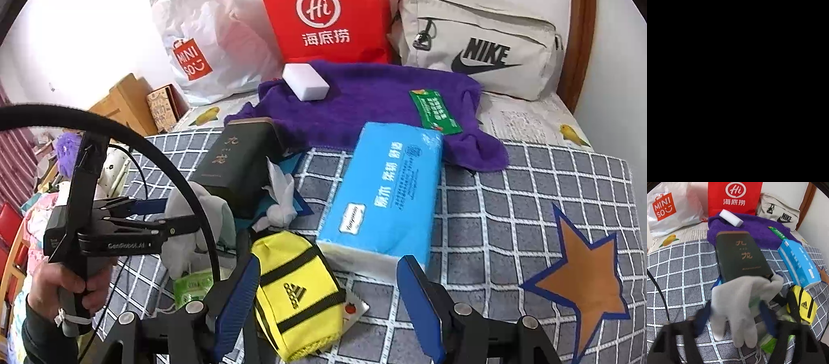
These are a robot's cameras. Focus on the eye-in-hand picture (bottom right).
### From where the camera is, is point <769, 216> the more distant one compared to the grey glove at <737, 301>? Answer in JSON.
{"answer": true}

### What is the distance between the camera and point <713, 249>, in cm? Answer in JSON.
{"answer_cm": 21.1}

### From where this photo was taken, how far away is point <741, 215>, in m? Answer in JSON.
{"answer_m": 0.330}

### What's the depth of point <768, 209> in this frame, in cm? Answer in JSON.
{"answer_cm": 33.3}

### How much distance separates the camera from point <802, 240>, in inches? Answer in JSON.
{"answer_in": 16.9}

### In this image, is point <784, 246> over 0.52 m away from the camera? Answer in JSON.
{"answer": false}

